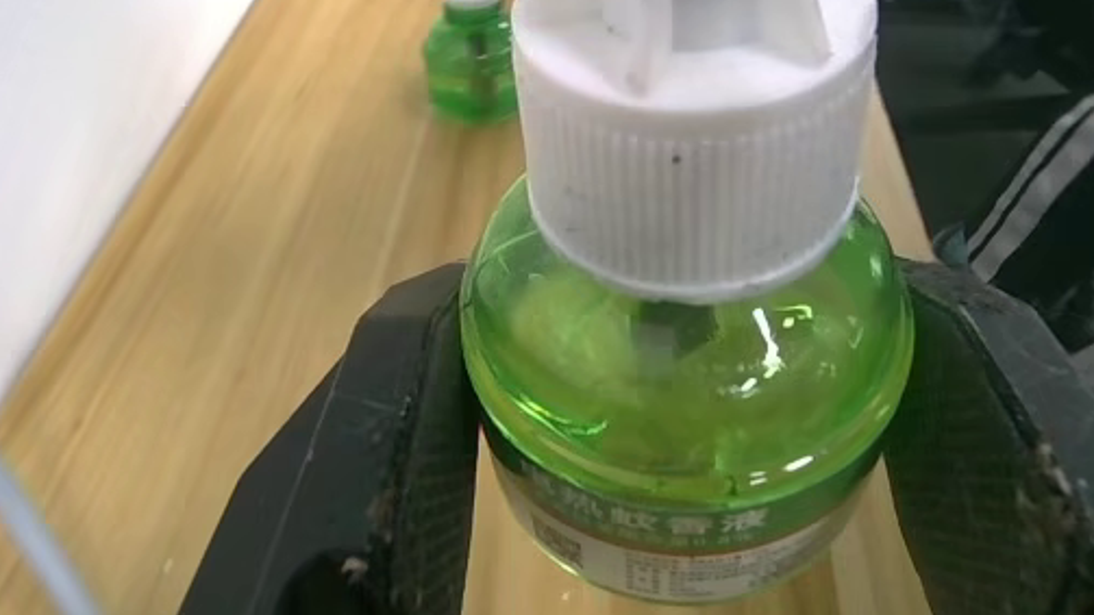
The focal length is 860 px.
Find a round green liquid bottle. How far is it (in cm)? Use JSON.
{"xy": [686, 448], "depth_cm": 6.9}
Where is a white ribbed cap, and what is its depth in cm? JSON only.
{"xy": [697, 14], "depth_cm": 5.8}
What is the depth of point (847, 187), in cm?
6.5
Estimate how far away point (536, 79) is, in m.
0.062
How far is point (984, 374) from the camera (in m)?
0.068
